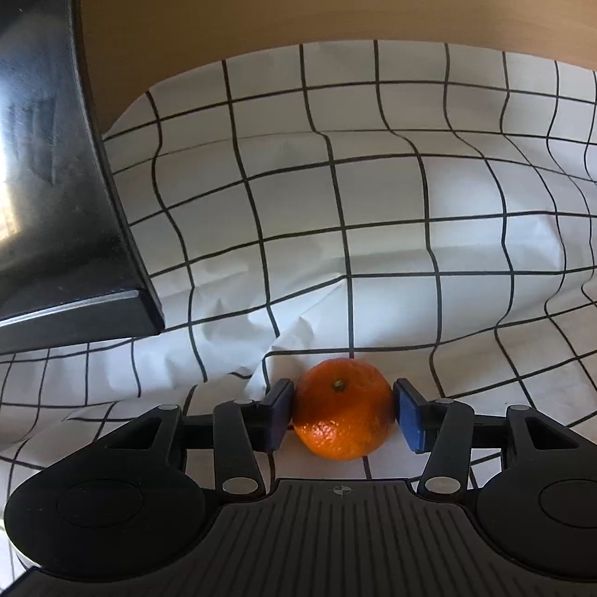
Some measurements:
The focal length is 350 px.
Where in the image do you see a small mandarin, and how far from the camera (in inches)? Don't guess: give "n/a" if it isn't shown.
(x=342, y=409), 5 inches
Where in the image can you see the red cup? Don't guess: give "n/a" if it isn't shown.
n/a
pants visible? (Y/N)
N.
